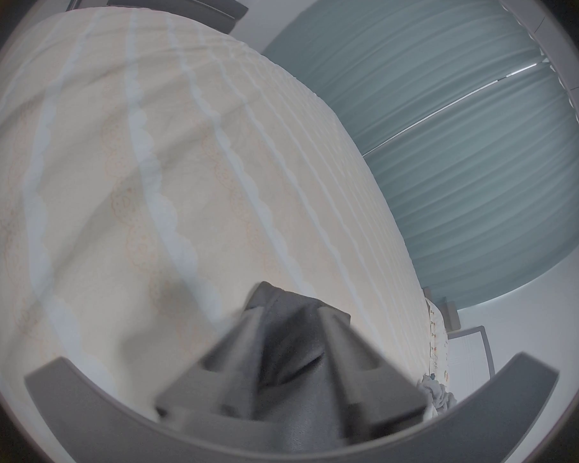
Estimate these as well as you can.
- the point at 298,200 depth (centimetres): 20.3
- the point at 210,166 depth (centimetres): 12.6
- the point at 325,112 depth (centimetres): 68.3
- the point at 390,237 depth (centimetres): 59.0
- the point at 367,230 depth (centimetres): 37.9
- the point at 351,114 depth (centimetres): 112.1
